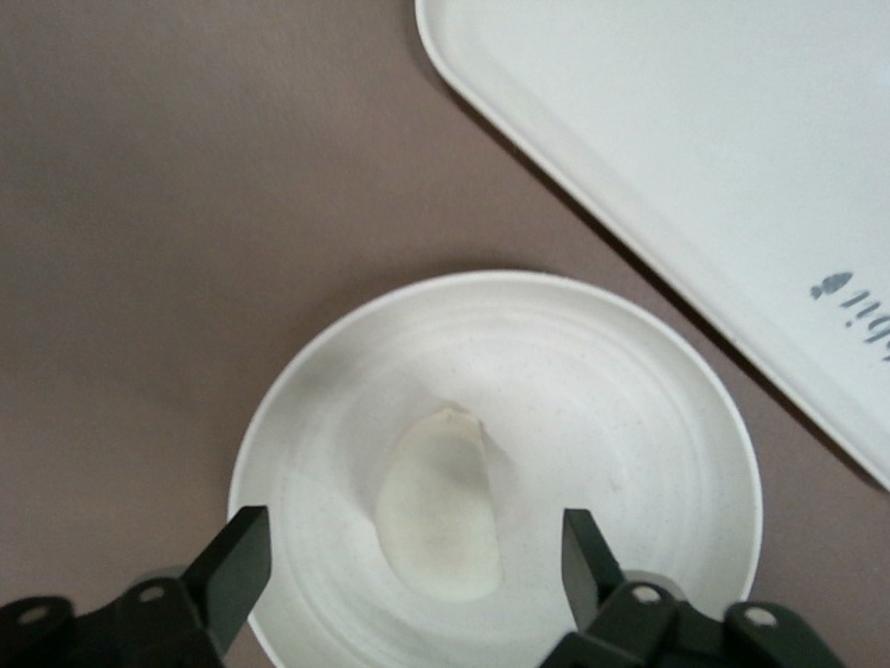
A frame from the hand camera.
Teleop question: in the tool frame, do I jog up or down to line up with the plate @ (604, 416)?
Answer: Up
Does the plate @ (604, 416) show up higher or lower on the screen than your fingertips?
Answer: Higher
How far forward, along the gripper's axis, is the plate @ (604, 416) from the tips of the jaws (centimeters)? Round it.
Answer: 5cm
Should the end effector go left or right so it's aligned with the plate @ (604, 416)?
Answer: Right
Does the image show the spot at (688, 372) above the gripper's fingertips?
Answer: Yes
